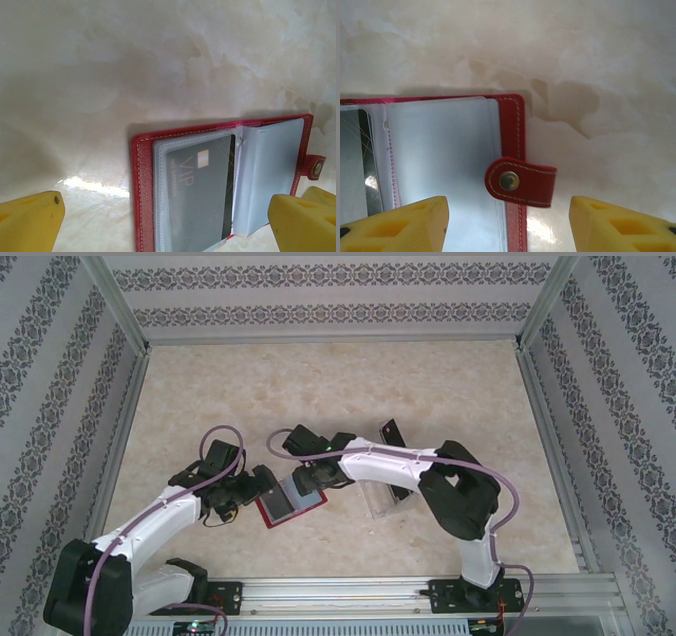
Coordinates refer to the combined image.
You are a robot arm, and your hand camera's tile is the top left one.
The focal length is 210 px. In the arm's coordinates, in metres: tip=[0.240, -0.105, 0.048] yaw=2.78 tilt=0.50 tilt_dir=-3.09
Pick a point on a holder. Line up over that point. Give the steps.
Holder: at (141, 199)
Where the gripper would land: (141, 172)
Gap right in the picture ≈ 0.001 m
Gap up in the picture ≈ -0.019 m
Picture right, in the arm's axes = (cos(yaw), sin(yaw)) = (cos(2.78), sin(2.78)) = (-0.935, 0.354)
Picture up, in the arm's axes = (-sin(yaw), cos(yaw)) = (-0.354, -0.935)
Move = gap right × picture right + gap up × picture up = 0.001 × (-0.935, 0.354) + (-0.019) × (-0.354, -0.935) = (0.006, 0.018) m
Goal = tip + move = (0.240, -0.105) + (0.006, 0.018) = (0.246, -0.087) m
Length of the move = √(0.006² + 0.018²) = 0.019 m
Already lined up (within 0.02 m)? 0.019 < 0.02, so yes
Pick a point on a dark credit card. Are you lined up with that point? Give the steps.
Dark credit card: at (202, 193)
Where the gripper would land: (141, 172)
Gap right in the picture ≈ 0.038 m
Gap up in the picture ≈ -0.020 m
Picture right, in the arm's axes = (cos(yaw), sin(yaw)) = (cos(2.78), sin(2.78)) = (-0.935, 0.354)
Picture up, in the arm's axes = (-sin(yaw), cos(yaw)) = (-0.354, -0.935)
Move = gap right × picture right + gap up × picture up = 0.038 × (-0.935, 0.354) + (-0.020) × (-0.354, -0.935) = (-0.028, 0.032) m
Goal = tip + move = (0.240, -0.105) + (-0.028, 0.032) = (0.212, -0.073) m
Length of the move = √((-0.028)² + 0.032²) = 0.043 m
Lined up (within 0.02 m)? 0.043 ≥ 0.02, so no
